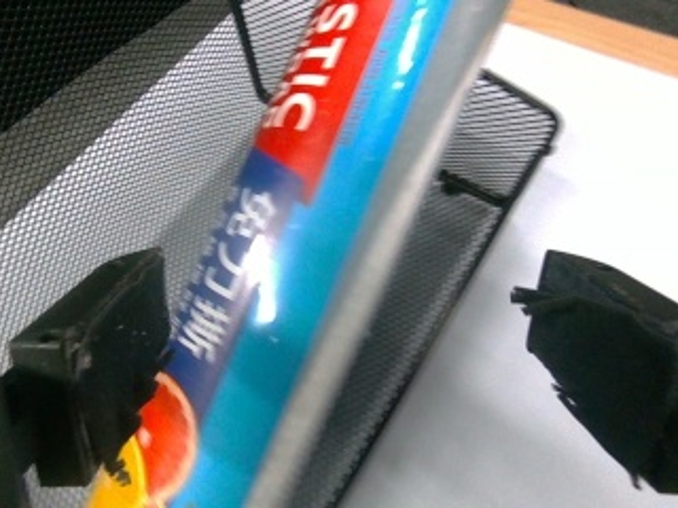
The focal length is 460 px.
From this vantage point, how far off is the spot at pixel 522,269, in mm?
About 241 millimeters.
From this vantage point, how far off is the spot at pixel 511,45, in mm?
About 308 millimeters.
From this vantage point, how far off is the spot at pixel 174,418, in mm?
About 117 millimeters.
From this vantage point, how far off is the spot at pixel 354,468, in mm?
About 193 millimeters.
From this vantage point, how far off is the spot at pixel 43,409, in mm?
About 61 millimeters.
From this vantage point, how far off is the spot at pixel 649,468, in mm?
About 73 millimeters.
